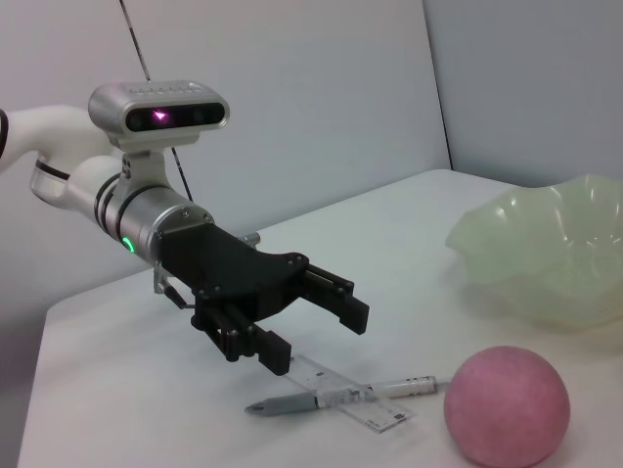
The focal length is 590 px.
### is the camera less than 20 centimetres away from the peach near (506,405)
Format: JSON
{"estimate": false}

### Does point (390,313) sit beyond the 70 centimetres mark from the camera? Format: JSON
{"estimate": false}

### What is the depth value of the ruler near (356,390), in centimeters? Format: JSON
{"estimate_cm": 41.6}

### camera distance: point (550,451) less than point (69,317)? Format: JSON
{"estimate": true}

### So how far is the ruler near (356,390) from the peach near (506,405), in centimeters? Format: JSON
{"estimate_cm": 12.7}

### Which object lies further away from the lens, point (282,282) or point (227,77)? Format: JSON
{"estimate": "point (227,77)"}

### Tell me the distance from the camera to point (125,90). Report lengths in centimeters. Format: JSON
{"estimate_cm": 38.7}

